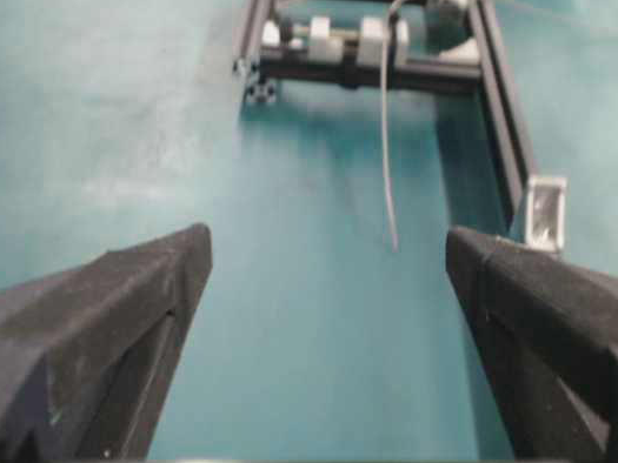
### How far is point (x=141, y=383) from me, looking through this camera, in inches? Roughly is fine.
5

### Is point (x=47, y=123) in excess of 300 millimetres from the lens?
Yes.

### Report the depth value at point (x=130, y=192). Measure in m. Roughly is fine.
0.45

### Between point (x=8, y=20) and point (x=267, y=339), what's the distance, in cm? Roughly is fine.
37

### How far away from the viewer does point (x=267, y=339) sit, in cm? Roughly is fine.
38

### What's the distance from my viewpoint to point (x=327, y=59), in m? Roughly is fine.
0.51

